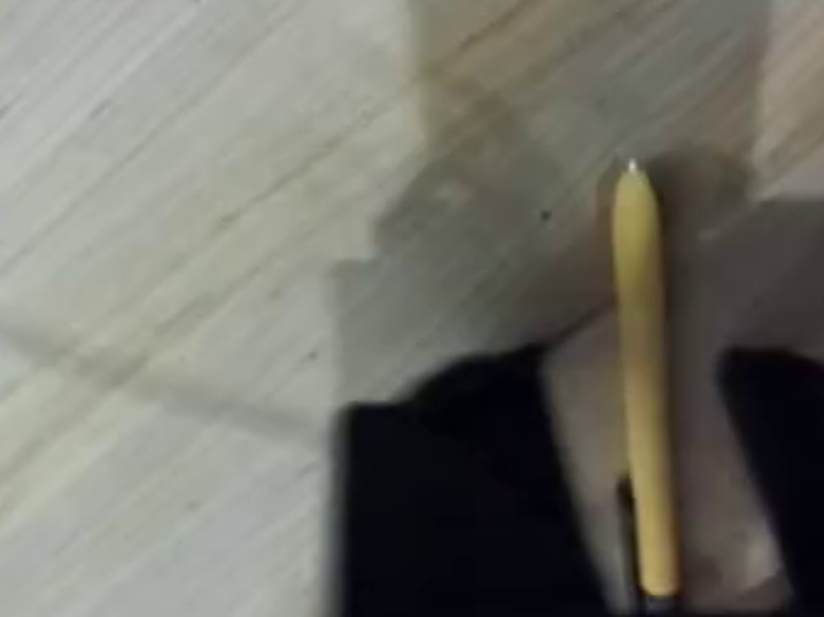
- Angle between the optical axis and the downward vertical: 26°
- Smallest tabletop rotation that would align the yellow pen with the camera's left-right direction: 81°
